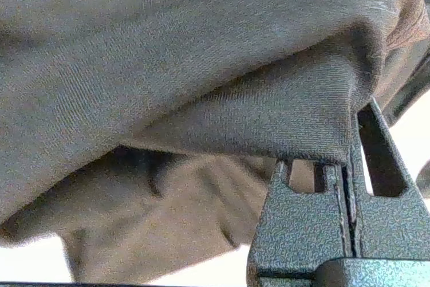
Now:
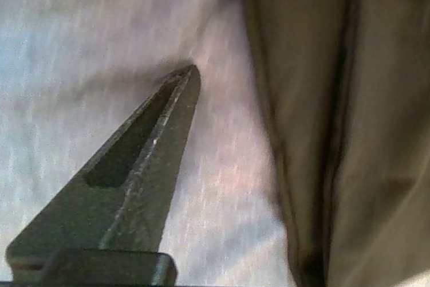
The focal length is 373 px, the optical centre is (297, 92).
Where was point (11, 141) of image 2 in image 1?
out of view
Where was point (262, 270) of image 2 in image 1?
[58, 261]
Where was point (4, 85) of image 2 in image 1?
out of view
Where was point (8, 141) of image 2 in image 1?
out of view
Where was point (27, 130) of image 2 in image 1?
out of view
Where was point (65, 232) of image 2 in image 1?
on the gripper
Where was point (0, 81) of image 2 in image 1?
out of view
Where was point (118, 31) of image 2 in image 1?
out of view
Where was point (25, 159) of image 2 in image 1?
out of view
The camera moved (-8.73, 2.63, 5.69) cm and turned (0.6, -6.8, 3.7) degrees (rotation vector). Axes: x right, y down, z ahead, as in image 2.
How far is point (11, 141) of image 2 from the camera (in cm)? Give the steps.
In image 1: out of view, so can't triangulate
Depth ~ 11.0 cm
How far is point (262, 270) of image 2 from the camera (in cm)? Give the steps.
In image 1: (58, 261)
Lens distortion: small
Corrected for the turn = (58, 261) rotated by (-0.6, 6.8, -3.7) degrees = (126, 268)
Parallax in x = 126 - 262 = -136 px
Pixels from centre = 126 - 297 = -171 px
Depth = (focal length * move right - pixels from centre * move ahead) / parallax = (373 * (-8.73) - (-171) * 5.69) / (-136) = (-3256.29 - (-972.99)) / (-136) = -2283.3 / (-136) = 16.8 cm
